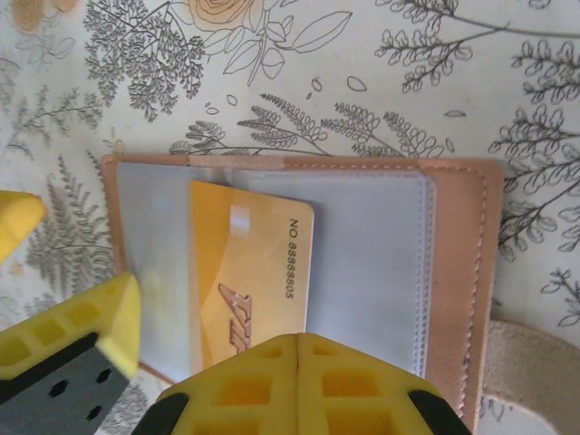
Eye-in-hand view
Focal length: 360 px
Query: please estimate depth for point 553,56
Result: 79 millimeters
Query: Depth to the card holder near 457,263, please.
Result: 92 millimeters
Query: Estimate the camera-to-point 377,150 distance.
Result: 103 millimeters
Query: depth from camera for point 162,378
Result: 166 millimeters
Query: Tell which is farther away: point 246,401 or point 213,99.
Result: point 213,99
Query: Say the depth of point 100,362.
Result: 124 millimeters
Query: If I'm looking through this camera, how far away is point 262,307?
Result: 121 millimeters
